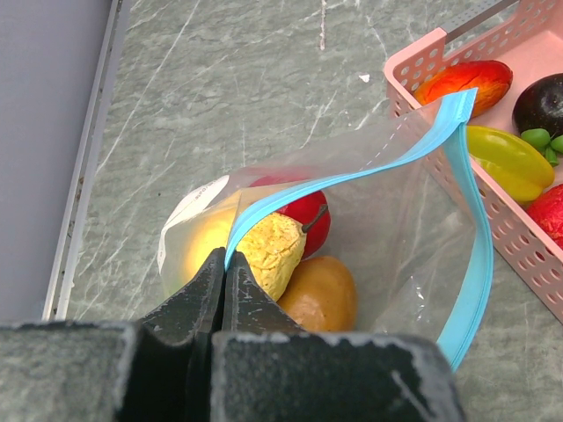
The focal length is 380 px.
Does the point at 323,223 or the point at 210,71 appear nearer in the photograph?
the point at 323,223

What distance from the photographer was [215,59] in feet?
1.57

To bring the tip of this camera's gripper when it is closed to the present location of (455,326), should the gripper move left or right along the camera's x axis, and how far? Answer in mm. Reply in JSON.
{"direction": "right", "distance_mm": 103}

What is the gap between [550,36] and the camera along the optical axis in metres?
0.41

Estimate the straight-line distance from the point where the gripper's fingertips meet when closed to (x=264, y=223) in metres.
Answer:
0.08

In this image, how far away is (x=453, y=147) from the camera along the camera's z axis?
0.16 meters

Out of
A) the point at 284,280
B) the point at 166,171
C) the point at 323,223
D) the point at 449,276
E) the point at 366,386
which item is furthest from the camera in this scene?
the point at 166,171

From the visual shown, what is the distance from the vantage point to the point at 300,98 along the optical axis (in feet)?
1.43

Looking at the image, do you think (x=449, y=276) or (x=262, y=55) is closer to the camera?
(x=449, y=276)

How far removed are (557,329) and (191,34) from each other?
1.666ft

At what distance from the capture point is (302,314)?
24.2 centimetres

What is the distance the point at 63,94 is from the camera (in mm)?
484

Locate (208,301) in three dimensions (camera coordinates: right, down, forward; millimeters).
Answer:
(-18, 22, 91)

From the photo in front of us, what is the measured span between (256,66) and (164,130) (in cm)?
13.7

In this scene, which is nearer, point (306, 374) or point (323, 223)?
point (306, 374)

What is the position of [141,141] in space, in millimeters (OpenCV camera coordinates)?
(-172, -86, 451)

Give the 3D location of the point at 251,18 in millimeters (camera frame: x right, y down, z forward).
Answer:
(-40, -251, 493)

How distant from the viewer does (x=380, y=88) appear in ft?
1.39

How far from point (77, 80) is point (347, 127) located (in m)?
0.39

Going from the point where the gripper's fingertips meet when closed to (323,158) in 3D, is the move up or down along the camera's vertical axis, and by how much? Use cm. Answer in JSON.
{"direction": "up", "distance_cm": 7.1}

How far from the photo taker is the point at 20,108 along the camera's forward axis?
41.4 cm

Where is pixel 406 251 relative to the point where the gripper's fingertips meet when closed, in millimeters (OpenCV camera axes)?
(134, 19, 210)

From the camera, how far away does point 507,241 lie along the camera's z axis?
0.31m

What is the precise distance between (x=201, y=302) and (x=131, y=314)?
328 mm

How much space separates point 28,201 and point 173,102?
0.688 ft

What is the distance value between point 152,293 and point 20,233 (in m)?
0.18

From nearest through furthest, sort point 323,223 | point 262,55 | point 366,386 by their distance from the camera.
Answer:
point 366,386
point 323,223
point 262,55
